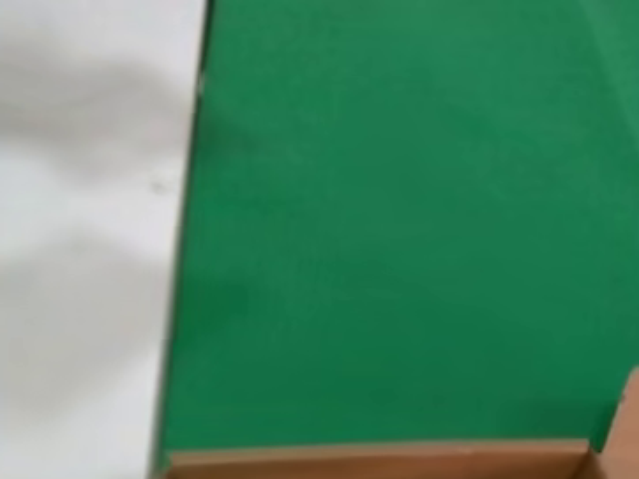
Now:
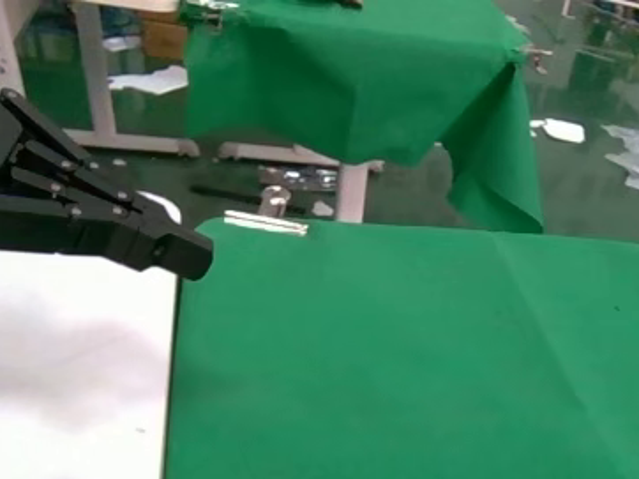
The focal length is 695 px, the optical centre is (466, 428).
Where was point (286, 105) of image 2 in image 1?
out of view
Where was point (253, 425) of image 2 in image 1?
[280, 188]
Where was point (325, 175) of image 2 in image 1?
out of view
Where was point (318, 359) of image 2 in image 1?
[357, 119]
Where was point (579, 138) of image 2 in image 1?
out of view
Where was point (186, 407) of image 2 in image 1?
[208, 163]
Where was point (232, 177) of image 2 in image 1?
out of view
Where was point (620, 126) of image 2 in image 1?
out of view
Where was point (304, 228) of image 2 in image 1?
out of view
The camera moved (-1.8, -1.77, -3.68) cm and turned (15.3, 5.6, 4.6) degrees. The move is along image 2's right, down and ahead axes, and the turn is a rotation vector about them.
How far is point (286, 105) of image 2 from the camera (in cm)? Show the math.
In image 1: out of view, so can't triangulate
Estimated depth ≈ 113.8 cm
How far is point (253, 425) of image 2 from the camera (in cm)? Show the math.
In image 1: (280, 188)
Lens distortion: small
With the camera's turn undone = (280, 188) rotated by (-15.3, -5.6, -4.6) degrees = (205, 396)
Shift in x = 205 − 253 = -48 px
Pixels from centre = 205 − 466 = -261 px
Depth = (focal length × move right − pixels from centre × move ahead) ÷ shift = (695 × (-1.8) − (-261) × (-3.68)) ÷ (-48) = (-1251 − 960.48) ÷ (-48) = -2211.48 ÷ (-48) = 46.1 cm
